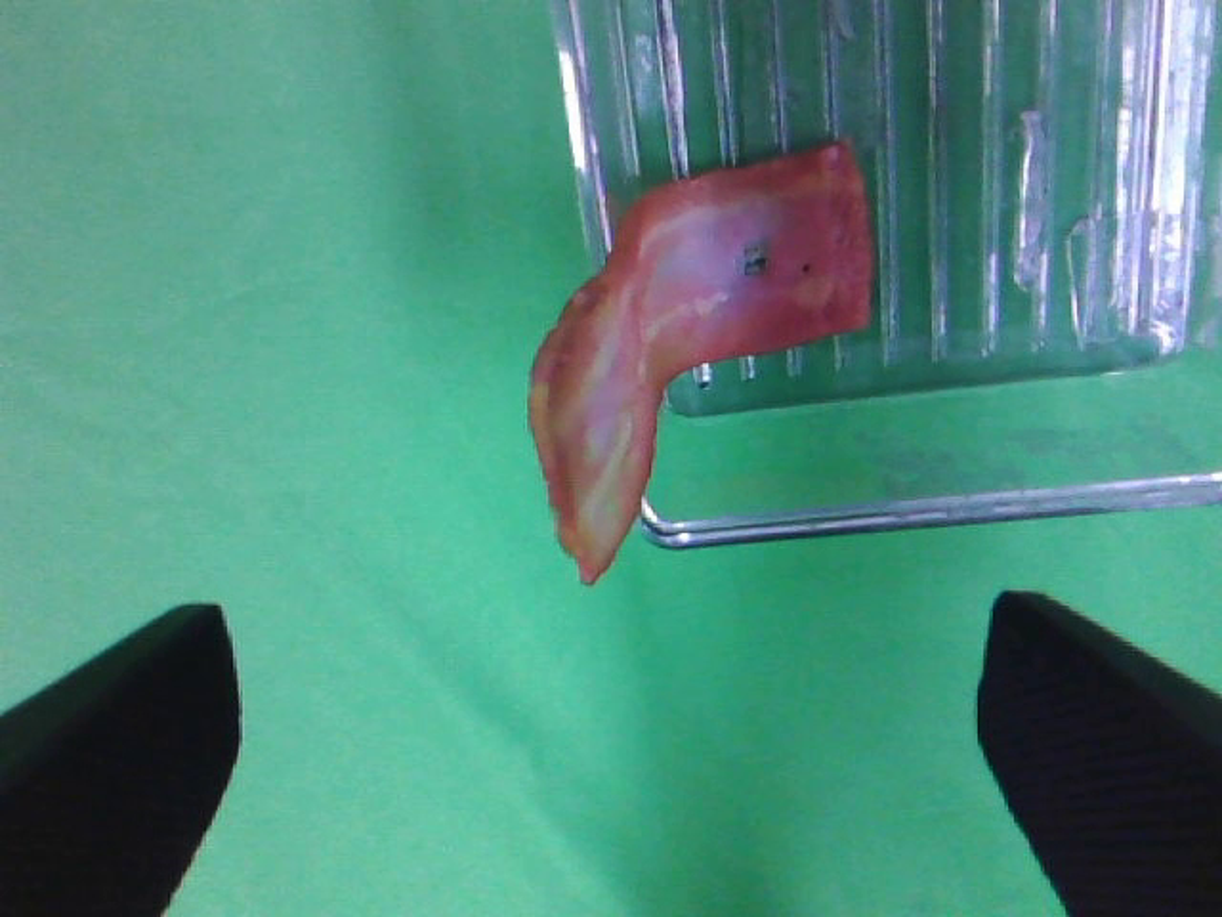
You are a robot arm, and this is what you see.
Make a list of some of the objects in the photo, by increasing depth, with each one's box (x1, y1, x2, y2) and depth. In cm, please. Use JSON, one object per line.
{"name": "clear plastic tray", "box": [552, 0, 1222, 546], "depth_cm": 20.4}
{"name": "red meat slice", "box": [529, 143, 873, 585], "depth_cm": 21.0}

